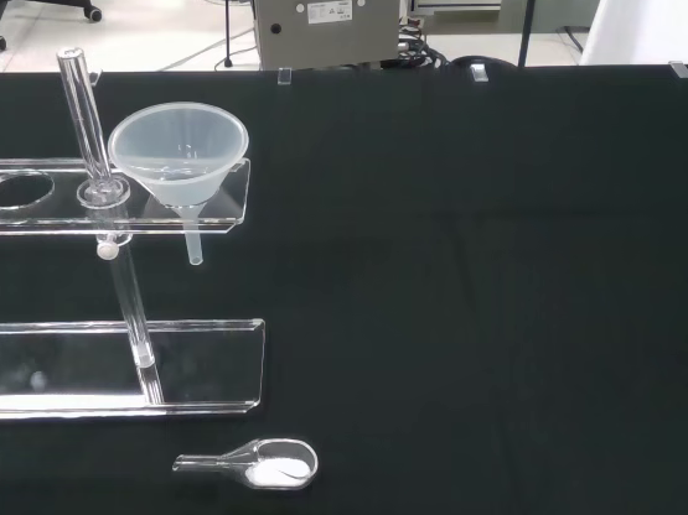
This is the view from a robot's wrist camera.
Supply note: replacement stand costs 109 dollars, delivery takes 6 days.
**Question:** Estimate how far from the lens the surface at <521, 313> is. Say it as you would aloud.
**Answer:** seventy centimetres

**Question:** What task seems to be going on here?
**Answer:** It looks like a lab setup for handling or filtering a small amount of material.

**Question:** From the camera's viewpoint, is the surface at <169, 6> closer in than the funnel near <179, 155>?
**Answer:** no

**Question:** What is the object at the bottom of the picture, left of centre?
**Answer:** It is a small clear scoop-shaped dish with a narrow handle, holding something white.

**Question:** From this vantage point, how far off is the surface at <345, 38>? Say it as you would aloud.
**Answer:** one hundred seventy-eight centimetres

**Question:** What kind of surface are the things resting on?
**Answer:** They are on a table covered with a plain black cloth.

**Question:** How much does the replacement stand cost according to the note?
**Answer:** 109 dollars

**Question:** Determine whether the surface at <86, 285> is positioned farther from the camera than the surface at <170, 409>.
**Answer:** yes

